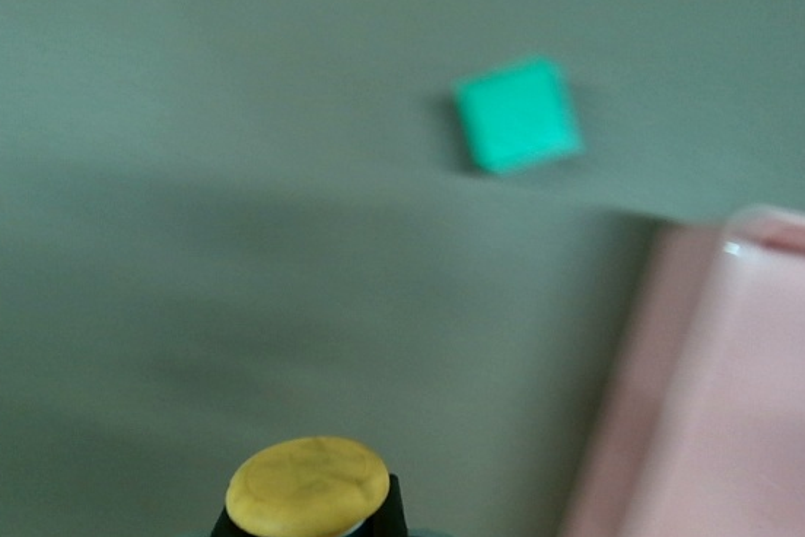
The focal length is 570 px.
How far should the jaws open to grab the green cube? ~5.7 centimetres
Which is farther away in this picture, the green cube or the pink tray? the pink tray
